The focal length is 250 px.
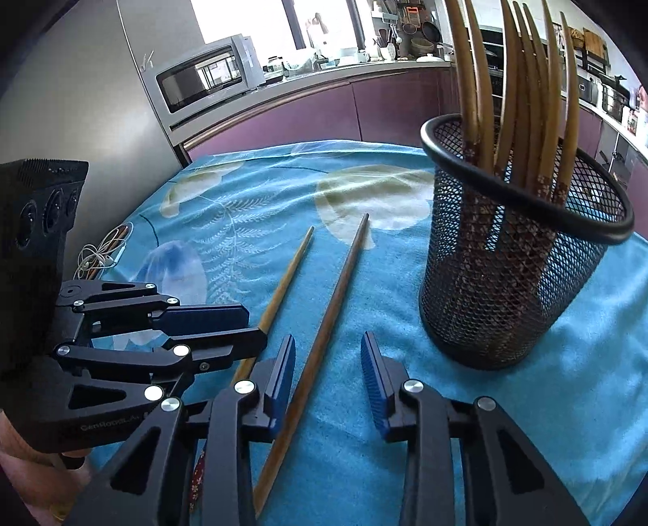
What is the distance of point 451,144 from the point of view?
85 millimetres

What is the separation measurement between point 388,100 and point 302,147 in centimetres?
107.4

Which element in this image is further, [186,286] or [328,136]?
[328,136]

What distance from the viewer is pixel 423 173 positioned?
0.717 ft

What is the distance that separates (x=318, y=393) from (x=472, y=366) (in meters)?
0.080

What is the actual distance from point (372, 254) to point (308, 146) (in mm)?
220

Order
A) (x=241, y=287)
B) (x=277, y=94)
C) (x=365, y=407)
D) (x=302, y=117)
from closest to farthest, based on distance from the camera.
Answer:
(x=365, y=407)
(x=241, y=287)
(x=277, y=94)
(x=302, y=117)

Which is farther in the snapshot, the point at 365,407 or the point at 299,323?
the point at 299,323

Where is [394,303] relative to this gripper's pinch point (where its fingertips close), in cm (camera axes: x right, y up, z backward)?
(3.9, 2.3, -1.2)

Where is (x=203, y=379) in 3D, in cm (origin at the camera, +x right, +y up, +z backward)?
(-7.6, -6.2, -13.4)

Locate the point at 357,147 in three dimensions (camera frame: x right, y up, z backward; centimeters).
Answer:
(3.8, 16.1, -26.9)

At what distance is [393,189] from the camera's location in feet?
0.691

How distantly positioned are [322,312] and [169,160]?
0.535m

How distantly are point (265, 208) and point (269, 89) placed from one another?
2.110ft

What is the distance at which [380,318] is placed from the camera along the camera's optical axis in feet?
0.451

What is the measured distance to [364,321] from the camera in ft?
0.454

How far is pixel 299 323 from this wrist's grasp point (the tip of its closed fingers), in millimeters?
26

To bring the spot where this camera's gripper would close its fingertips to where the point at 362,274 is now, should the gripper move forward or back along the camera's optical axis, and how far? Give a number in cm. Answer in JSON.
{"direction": "forward", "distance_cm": 3.1}

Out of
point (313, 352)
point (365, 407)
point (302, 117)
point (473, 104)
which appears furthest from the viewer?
point (302, 117)

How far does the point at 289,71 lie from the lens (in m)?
1.025

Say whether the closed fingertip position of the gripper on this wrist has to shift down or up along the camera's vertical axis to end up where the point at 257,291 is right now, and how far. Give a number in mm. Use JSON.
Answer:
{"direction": "up", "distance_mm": 29}

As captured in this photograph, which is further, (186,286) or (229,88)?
(229,88)

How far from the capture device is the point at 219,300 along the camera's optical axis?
0.174 meters

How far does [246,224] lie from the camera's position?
0.225m

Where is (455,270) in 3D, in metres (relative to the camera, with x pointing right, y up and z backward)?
(0.050, 0.004, -0.087)

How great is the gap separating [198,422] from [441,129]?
0.464 feet

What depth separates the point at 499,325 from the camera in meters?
0.080
